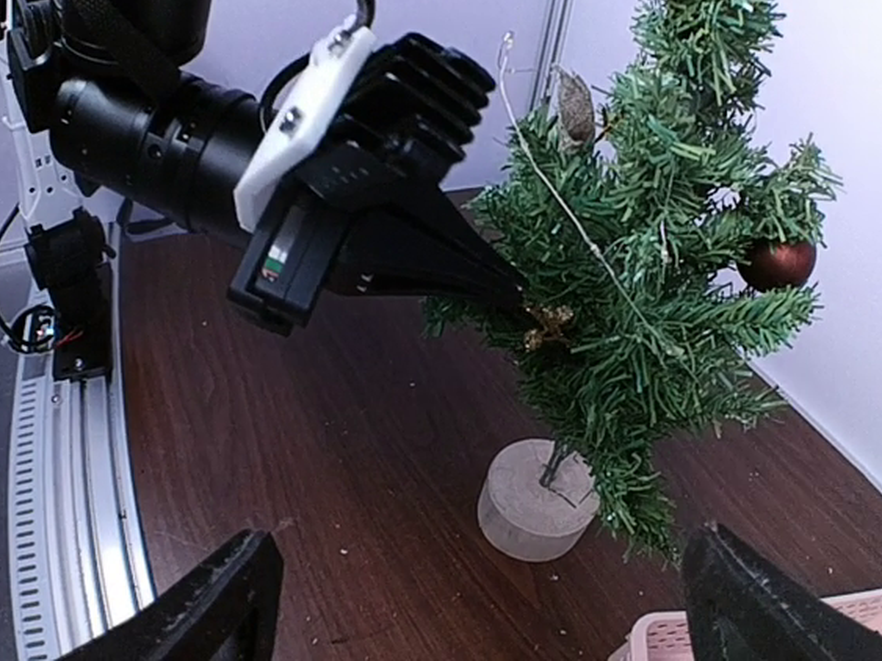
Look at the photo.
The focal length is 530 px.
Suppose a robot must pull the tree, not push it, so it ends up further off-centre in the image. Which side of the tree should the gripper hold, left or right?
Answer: right
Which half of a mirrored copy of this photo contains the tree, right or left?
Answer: left
